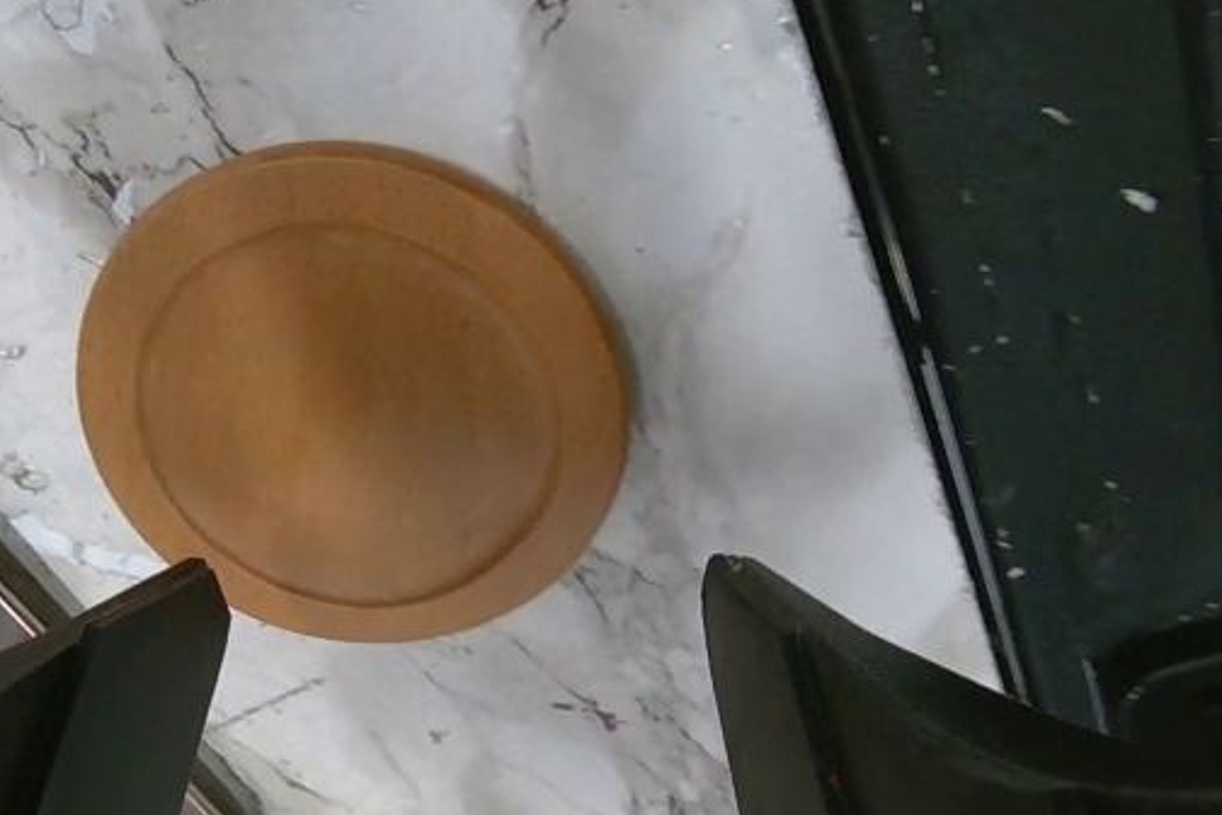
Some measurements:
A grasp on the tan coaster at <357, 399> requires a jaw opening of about nine centimetres.
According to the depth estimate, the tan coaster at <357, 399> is fifteen centimetres from the camera.
